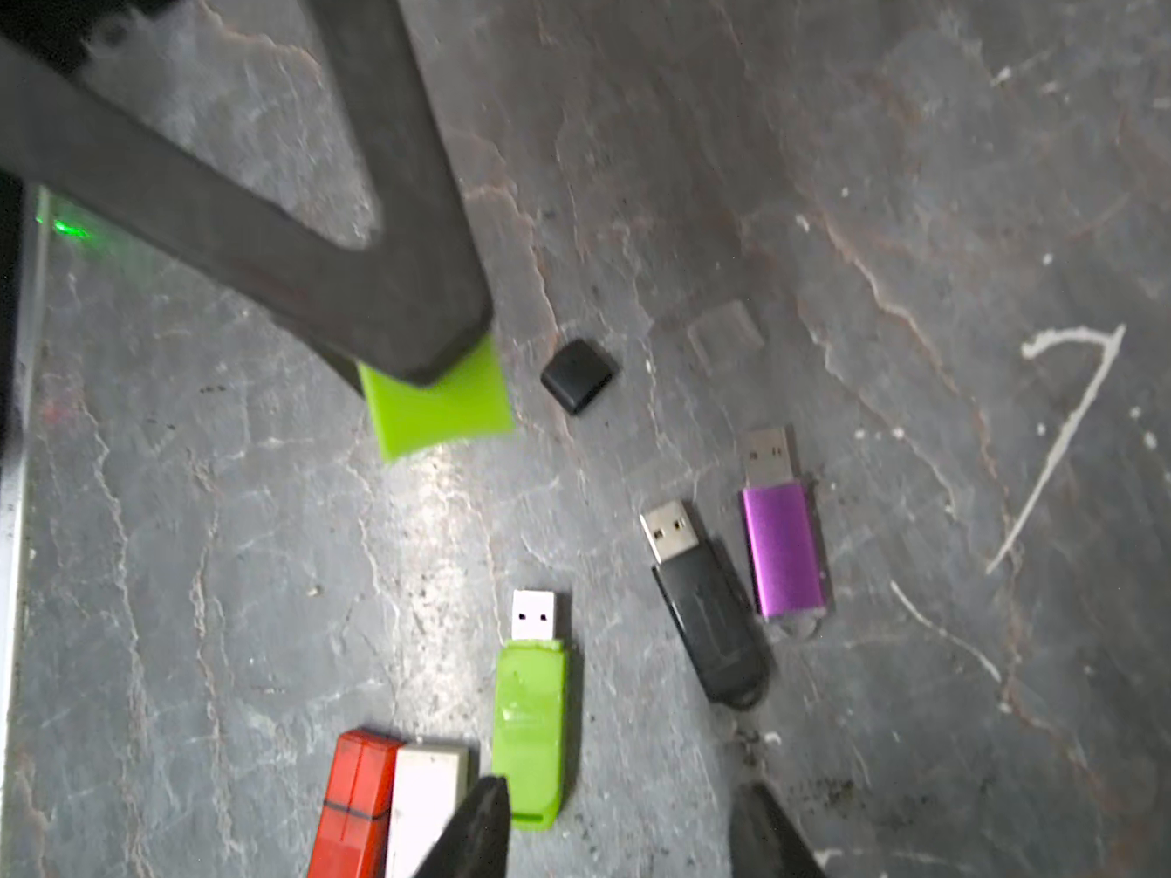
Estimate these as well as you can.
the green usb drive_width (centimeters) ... 2
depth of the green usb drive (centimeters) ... 16
